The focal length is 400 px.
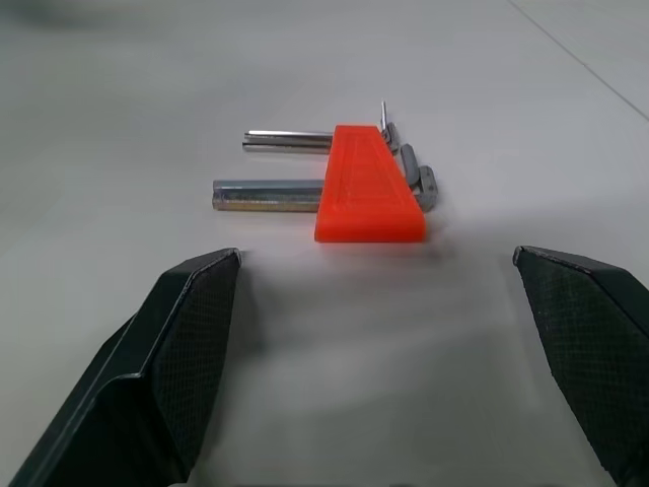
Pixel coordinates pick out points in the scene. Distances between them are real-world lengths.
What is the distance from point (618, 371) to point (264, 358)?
66mm

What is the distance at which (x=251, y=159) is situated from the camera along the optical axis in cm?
12.8

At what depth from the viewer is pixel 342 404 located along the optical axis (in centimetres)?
8.5

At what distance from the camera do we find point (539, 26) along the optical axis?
0.199 metres

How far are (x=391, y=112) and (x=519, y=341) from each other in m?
0.090

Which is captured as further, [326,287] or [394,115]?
[394,115]

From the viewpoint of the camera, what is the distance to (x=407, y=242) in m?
0.108

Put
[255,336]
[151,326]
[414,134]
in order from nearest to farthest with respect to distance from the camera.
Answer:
[151,326] < [255,336] < [414,134]

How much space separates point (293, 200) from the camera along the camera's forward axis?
4.49 inches

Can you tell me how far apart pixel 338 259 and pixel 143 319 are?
0.054m

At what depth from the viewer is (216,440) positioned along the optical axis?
7.9 centimetres

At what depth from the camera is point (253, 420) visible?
0.082m

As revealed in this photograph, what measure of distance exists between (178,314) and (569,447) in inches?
3.18

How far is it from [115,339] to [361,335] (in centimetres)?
5.3

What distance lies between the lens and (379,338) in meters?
0.093

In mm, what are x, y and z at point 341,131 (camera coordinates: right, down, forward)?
(7, -35, 127)

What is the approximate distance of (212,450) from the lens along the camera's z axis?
0.254ft

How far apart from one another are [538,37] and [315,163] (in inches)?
5.74

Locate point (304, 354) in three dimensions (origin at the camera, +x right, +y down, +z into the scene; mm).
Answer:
(-3, 25, 91)

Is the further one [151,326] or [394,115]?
[394,115]

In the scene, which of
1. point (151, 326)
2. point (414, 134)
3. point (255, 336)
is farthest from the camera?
point (414, 134)

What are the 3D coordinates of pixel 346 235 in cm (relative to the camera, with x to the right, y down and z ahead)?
(0.7, -0.2, 10.4)

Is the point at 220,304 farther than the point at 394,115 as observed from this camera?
No
